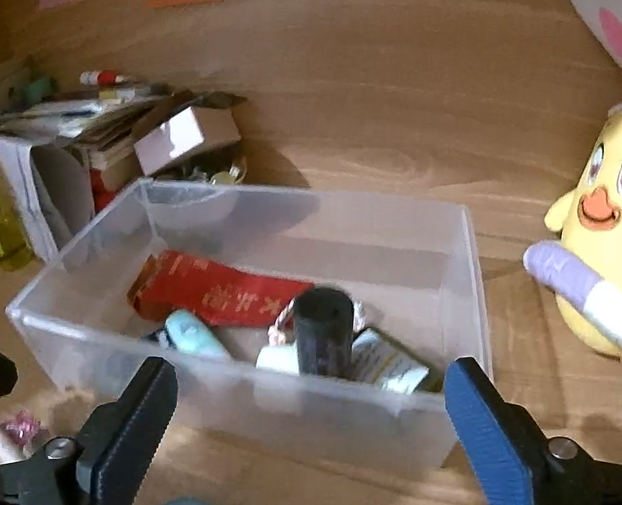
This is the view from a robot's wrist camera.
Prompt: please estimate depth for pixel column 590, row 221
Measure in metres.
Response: 0.220

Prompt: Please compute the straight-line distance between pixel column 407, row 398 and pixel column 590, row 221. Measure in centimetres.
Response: 17.3

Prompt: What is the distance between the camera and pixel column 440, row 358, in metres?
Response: 0.258

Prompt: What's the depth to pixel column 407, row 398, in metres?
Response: 0.154

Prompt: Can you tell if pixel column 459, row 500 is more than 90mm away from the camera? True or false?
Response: true

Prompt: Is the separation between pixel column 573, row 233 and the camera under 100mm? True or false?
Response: false

